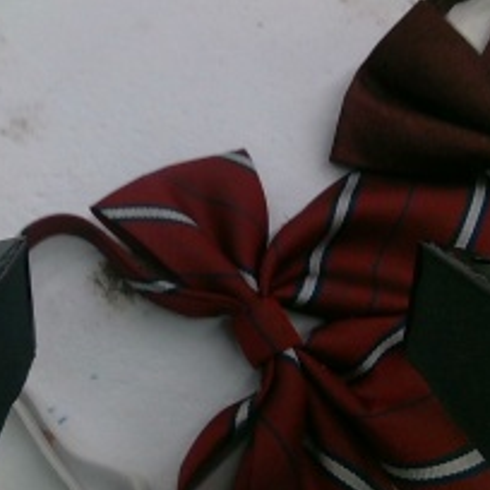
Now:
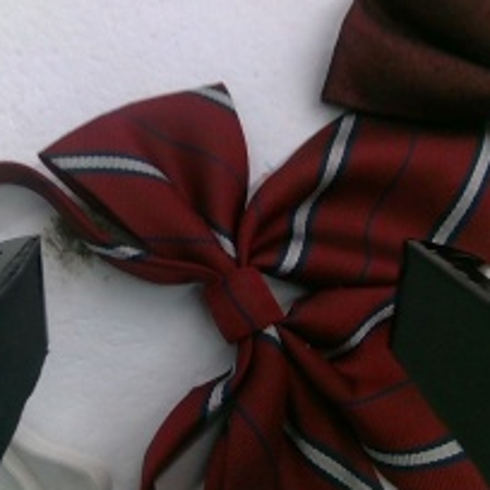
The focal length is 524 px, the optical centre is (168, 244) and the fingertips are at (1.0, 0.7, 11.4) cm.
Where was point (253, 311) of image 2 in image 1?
[274, 336]
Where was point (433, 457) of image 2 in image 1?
[446, 471]
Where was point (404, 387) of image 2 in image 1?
[415, 407]
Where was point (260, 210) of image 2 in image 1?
[279, 250]
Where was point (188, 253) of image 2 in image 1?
[216, 286]
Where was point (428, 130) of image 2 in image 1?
[425, 184]
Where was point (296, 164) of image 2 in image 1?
[310, 213]
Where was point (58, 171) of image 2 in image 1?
[106, 221]
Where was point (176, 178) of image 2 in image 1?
[205, 225]
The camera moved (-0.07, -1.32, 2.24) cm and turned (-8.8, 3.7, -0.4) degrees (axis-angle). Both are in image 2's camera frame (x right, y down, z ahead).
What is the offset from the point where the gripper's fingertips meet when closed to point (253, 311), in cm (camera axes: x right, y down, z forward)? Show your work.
In image 1: (274, 336)
Lens distortion: small
Corrected for the turn = (274, 336) rotated by (8.8, -3.7, 0.4) degrees = (237, 255)
Shift in y = 255 - 311 = -56 px
Pixels from centre = 255 - 244 = 11 px
Depth = (focal length * move down - pixels from centre * move ahead) / shift = (524 * (-1.32) - 11 * 2.24) / (-56) = (-691.68 - 24.64) / (-56) = -716.32 / (-56) = 12.8 cm
Right of the camera = (x - centre x) * depth / focal length = (253 - 168) * 12.8 / 524 = 2.1 cm
Down from the camera = (y - centre y) * depth / focal length = (311 - 244) * 12.8 / 524 = 1.6 cm
From the fingertips = (right, down, depth) - fingertips = (2.1, 1.6, 12.8) - (1.0, 0.7, 11.4) = (1.1, 0.9, 1.4) cm
Between the fingers? maybe
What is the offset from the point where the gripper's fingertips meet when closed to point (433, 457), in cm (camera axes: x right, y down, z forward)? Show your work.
In image 1: (446, 471)
Lens distortion: small
Corrected for the turn = (446, 471) rotated by (8.8, -3.7, 0.4) degrees = (390, 377)
Shift in y = 377 - 457 = -80 px
Pixels from centre = 377 - 244 = 133 px
Depth = (focal length * move down - pixels from centre * move ahead) / shift = (524 * (-1.32) - 133 * 2.24) / (-80) = (-691.68 - 297.92) / (-80) = -989.6 / (-80) = 12.4 cm
Right of the camera = (x - centre x) * depth / focal length = (433 - 168) * 12.4 / 524 = 6.3 cm
Down from the camera = (y - centre y) * depth / focal length = (457 - 244) * 12.4 / 524 = 5.0 cm
From the fingertips = (right, down, depth) - fingertips = (6.3, 5.0, 12.4) - (1.0, 0.7, 11.4) = (5.3, 4.3, 1.0) cm
Between the fingers? no
